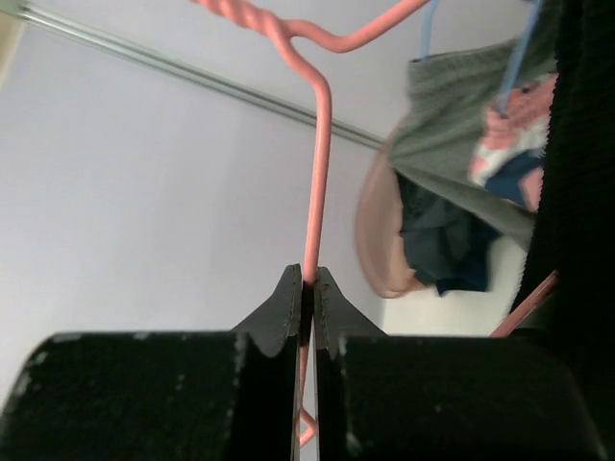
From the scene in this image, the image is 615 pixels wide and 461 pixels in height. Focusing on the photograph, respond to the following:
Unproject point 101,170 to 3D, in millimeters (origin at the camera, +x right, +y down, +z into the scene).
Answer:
(-441, -77, 780)

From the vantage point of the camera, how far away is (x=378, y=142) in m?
1.027

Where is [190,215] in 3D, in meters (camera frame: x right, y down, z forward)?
(-0.268, 0.016, 0.829)

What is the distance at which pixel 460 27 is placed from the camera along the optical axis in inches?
26.89

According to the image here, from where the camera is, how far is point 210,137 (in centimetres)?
86.8

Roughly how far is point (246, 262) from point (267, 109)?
0.372m

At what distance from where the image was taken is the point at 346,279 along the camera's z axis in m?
0.949

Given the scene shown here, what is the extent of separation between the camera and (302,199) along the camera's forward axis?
0.934 metres

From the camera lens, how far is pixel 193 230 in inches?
32.53

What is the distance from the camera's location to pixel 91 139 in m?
0.782

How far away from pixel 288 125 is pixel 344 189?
0.707 feet

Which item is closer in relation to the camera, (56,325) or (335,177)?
(56,325)

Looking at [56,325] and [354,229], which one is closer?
[56,325]

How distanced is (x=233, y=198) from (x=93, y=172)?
29.2cm

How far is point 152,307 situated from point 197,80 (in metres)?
0.518

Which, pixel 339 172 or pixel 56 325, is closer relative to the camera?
pixel 56 325

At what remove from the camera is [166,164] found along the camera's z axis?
82.6 cm

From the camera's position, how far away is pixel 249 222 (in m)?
0.874

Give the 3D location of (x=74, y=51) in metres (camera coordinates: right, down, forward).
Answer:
(-0.505, -0.327, 0.794)

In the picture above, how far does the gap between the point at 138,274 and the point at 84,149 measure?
0.281 meters

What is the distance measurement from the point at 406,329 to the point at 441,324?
0.121m
